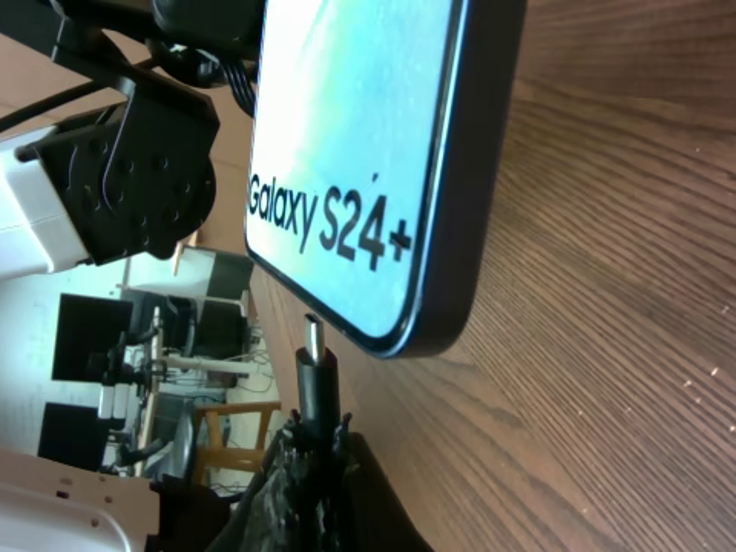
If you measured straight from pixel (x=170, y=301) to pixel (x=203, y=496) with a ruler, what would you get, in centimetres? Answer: About 363.6 cm
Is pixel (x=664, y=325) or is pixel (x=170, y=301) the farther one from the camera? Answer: Pixel (x=170, y=301)
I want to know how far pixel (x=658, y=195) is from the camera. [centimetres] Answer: About 22.0 cm
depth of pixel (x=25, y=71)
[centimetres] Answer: About 62.2 cm
